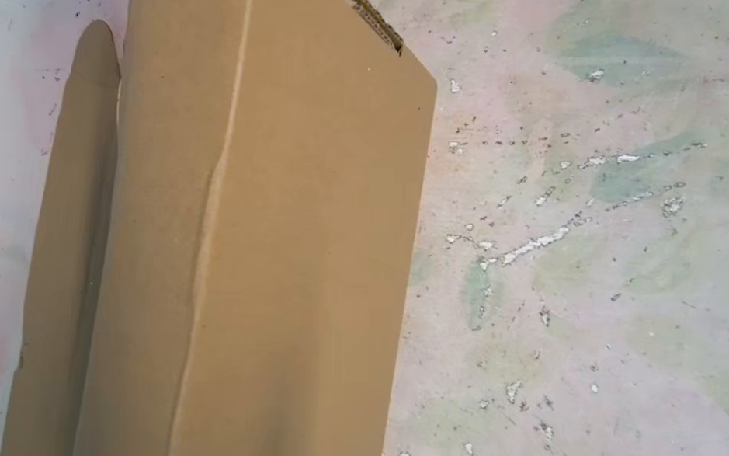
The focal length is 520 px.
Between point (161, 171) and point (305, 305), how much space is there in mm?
71

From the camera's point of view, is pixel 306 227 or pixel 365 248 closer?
pixel 306 227

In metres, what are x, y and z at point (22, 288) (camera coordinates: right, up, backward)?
(-0.250, -0.044, -0.333)

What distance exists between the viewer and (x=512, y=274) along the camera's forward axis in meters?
0.30

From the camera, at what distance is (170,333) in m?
0.14

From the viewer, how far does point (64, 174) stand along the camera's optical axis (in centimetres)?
33.6

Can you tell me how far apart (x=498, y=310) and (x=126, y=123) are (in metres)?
0.21

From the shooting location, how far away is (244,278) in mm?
157

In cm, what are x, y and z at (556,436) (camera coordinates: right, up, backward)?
(8.5, -9.4, -29.5)

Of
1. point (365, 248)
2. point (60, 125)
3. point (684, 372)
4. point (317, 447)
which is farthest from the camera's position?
point (60, 125)

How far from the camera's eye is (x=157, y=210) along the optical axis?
14.7cm

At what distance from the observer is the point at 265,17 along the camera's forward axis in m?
0.15

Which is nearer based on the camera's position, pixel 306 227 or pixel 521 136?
pixel 306 227

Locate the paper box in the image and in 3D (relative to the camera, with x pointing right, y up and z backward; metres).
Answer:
(241, 276), at (-0.038, -0.014, -0.156)

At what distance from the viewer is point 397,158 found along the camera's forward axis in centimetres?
25.3

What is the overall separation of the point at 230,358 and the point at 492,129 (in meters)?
0.20

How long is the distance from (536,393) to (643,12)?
18.1 cm

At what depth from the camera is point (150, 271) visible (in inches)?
5.75
